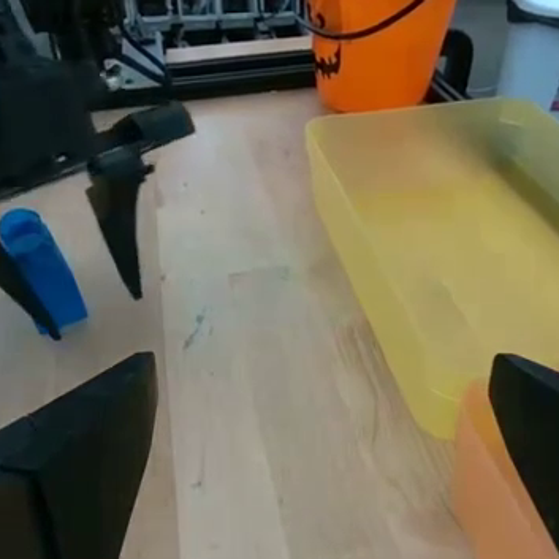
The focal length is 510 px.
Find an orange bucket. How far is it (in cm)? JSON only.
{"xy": [377, 49], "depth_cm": 45.9}
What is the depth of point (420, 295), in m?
0.337
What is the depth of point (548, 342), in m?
0.305
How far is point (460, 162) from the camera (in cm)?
42.6
